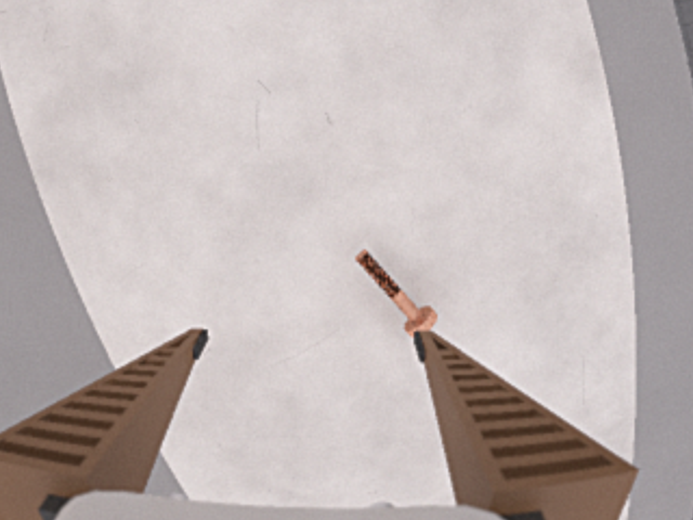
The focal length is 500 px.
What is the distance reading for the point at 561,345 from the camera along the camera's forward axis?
11.46 inches

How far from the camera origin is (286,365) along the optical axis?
28.9cm

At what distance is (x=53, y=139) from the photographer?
24.2cm

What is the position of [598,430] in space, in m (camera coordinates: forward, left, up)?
(0.315, -0.180, -0.123)

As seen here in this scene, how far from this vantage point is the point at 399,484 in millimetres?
322

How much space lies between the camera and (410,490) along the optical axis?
1.065 feet

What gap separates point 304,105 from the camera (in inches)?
9.56

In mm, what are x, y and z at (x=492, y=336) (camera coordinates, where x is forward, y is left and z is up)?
(287, -86, -46)

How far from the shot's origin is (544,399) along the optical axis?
304 mm

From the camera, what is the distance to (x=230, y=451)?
310 millimetres
